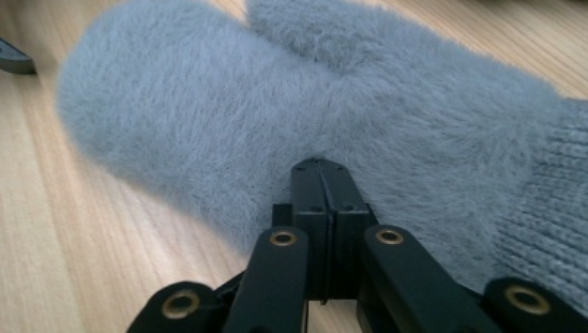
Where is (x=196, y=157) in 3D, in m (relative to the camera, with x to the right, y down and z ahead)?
(-0.034, -0.003, 0.111)

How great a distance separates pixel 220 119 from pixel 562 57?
153 mm

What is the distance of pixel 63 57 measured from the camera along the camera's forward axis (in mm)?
157

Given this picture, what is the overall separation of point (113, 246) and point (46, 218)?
0.105 ft

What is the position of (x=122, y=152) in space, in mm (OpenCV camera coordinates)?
(-63, -5, 114)

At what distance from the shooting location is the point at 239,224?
0.329 ft

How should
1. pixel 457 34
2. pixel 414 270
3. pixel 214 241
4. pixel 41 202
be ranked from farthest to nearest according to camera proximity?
pixel 457 34, pixel 41 202, pixel 214 241, pixel 414 270

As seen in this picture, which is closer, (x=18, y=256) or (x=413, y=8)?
(x=18, y=256)

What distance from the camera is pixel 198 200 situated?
10.5 centimetres

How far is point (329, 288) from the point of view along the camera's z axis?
79 mm

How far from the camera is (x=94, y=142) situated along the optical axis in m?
0.12

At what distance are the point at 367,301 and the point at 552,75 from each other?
0.14 m

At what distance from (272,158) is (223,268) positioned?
0.04 metres

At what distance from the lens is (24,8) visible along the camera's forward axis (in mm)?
171

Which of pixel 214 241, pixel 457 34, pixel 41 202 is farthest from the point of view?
pixel 457 34

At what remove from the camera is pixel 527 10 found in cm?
15.4

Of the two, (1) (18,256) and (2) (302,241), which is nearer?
(2) (302,241)

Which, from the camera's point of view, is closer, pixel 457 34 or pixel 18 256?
pixel 18 256

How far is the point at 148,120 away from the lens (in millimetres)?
116

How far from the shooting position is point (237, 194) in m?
0.10

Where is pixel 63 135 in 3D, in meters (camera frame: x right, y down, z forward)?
(-0.100, -0.014, 0.135)
